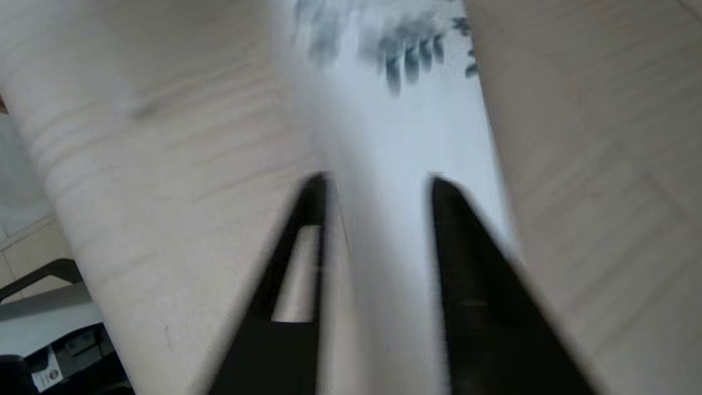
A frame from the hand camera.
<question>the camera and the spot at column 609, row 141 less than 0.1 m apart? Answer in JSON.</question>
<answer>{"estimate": false}</answer>
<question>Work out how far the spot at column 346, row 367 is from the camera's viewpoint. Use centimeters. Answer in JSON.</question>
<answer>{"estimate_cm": 19.2}</answer>
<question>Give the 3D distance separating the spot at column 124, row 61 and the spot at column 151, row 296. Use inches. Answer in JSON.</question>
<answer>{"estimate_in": 5.6}</answer>
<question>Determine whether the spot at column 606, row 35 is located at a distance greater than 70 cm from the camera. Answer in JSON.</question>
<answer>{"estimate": false}</answer>
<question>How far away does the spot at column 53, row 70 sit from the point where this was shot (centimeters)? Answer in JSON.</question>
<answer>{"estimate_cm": 25.7}</answer>
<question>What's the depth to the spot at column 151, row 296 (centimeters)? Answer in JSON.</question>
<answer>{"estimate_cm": 20.8}</answer>
